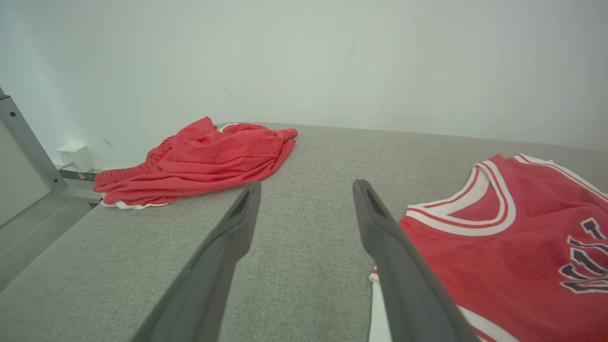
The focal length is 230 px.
the shorts at (204, 157) tip-to-tip length (millimeters): 289
the shorts at (204, 157) observed depth (millimeters): 277
the jersey at (512, 251) depth from viewpoint (millimeters): 180
